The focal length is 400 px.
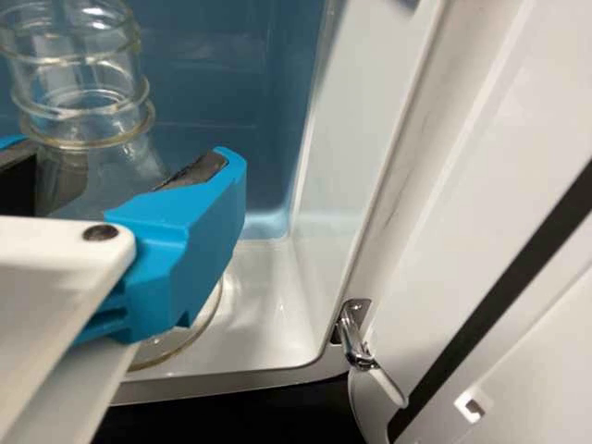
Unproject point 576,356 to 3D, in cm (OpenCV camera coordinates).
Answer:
(6.7, 3.2, 9.6)

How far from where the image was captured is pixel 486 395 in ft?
0.409

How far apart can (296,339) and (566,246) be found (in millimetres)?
136

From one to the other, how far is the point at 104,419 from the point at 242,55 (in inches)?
9.46

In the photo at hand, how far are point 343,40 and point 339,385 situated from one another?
0.549ft

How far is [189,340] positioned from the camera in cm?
19.2

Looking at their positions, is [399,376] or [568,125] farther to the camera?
[399,376]

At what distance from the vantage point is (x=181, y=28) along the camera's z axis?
0.271 meters

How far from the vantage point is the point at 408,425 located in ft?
0.503

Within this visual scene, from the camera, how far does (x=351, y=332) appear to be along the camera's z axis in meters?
0.167

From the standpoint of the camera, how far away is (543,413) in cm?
10.9

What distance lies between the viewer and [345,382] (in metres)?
0.216

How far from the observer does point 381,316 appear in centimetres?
15.2

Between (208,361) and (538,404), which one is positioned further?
(208,361)

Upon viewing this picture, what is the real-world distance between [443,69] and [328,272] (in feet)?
0.308

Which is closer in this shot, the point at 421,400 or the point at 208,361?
the point at 421,400

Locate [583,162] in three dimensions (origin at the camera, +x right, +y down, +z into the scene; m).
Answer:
(0.056, -0.012, 0.079)
